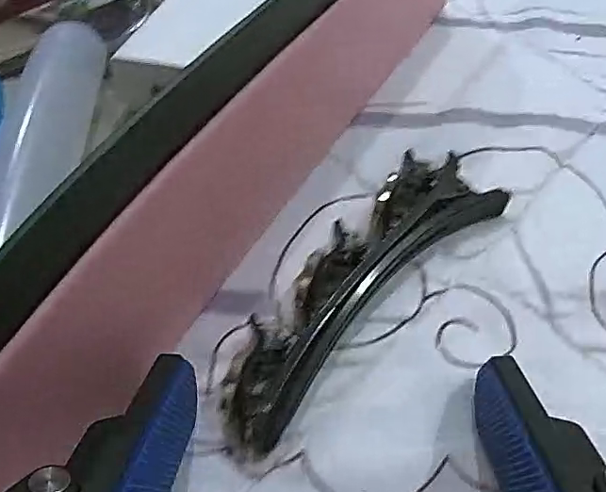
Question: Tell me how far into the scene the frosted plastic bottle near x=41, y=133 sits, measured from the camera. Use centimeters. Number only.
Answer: 15.0

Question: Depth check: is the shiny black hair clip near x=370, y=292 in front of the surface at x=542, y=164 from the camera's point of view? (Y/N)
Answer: Y

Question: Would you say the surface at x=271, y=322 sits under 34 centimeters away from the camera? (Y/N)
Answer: Y

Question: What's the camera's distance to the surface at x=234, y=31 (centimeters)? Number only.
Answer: 11.6

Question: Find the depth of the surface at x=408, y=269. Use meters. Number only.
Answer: 0.144

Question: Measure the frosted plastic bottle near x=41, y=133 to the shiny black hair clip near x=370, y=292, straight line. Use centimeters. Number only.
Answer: 10.0

